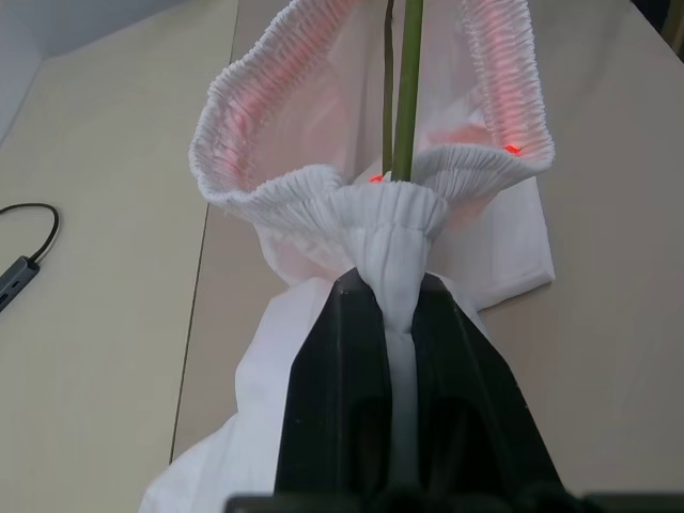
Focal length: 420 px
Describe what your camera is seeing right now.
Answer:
Black gripper jaws are pinching a white cloth item with a gathered elastic edge, with green stems rising behind the pinched edge and a pale tabletop below.
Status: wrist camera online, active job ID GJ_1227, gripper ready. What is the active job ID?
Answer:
GJ_1227
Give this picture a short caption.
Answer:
Gripper pinching white elastic-edged fabric
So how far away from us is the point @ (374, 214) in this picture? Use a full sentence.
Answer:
The estimated depth of the point @ (374, 214) from the camera is 73 mm.
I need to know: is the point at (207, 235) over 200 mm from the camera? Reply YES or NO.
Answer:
YES
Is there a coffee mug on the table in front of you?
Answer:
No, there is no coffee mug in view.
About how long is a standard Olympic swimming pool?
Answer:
50 metres
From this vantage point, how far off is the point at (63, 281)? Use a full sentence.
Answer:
The z-distance from the camera to the point at (63, 281) is 410 mm.
